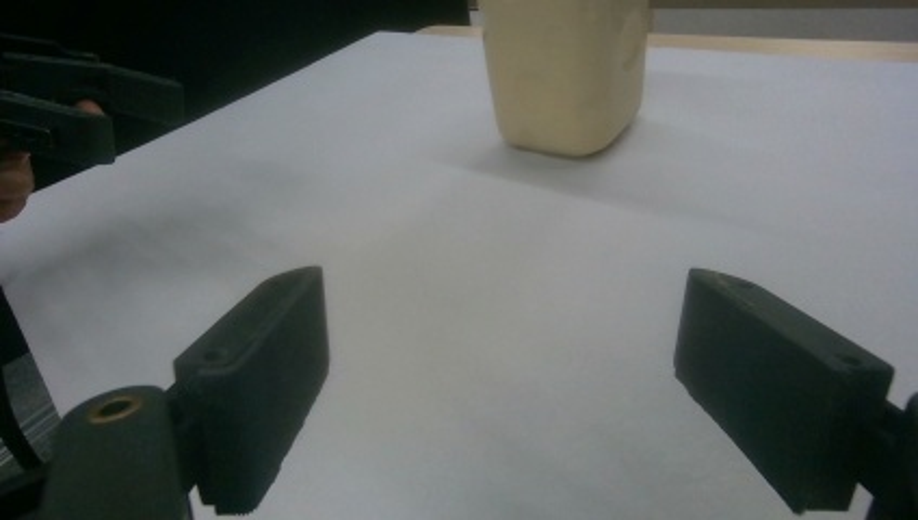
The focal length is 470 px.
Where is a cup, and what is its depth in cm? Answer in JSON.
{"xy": [564, 72], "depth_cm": 26.8}
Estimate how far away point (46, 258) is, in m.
0.342
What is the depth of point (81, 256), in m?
0.335
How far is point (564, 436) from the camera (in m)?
0.172
